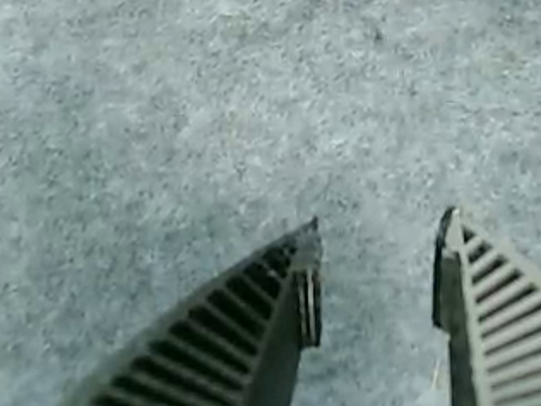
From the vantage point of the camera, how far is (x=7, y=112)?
0.709ft

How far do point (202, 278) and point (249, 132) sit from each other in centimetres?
3.6

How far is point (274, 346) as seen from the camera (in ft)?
0.356

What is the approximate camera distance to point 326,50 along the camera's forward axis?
18.9 centimetres

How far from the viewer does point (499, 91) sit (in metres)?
0.170

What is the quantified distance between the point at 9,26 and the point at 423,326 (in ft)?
0.483

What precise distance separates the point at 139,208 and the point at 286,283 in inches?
3.30

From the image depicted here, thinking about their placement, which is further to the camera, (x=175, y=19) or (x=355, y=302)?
(x=175, y=19)

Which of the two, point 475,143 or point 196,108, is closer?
point 475,143

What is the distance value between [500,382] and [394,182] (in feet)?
0.289

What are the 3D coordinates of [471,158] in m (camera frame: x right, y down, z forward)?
(0.044, -0.010, 0.167)

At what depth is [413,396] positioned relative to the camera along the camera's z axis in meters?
0.155

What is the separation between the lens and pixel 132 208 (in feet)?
0.631

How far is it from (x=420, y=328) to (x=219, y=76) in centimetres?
8.2

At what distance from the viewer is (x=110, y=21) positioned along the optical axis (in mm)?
215

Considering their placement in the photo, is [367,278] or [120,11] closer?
[367,278]

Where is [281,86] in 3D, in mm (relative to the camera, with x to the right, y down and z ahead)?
(3, -29, 189)

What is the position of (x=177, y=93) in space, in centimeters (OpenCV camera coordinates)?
(-2.4, -2.8, 20.0)

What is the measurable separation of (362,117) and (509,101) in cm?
3.4

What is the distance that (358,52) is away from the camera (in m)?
0.185

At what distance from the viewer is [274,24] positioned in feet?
0.645
